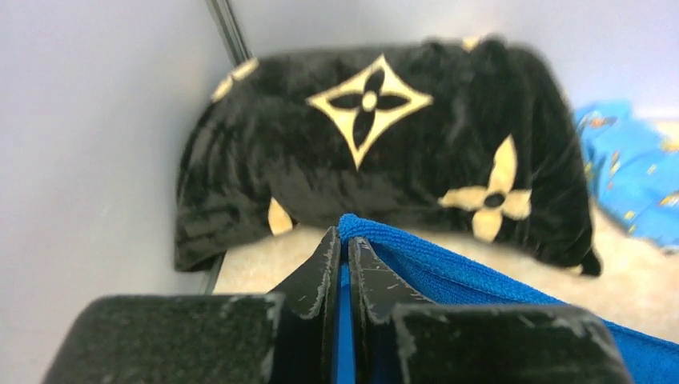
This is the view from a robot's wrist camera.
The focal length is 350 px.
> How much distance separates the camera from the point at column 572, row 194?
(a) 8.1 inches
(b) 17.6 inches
b
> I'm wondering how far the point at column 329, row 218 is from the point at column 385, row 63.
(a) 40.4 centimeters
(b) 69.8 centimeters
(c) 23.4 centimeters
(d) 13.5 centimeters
c
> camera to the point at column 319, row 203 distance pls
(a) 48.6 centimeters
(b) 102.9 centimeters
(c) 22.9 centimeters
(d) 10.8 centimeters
a
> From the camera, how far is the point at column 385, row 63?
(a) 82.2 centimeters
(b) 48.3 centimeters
b
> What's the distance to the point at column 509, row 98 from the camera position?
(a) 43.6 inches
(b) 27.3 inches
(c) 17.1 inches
c
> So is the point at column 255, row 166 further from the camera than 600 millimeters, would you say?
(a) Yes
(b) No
b
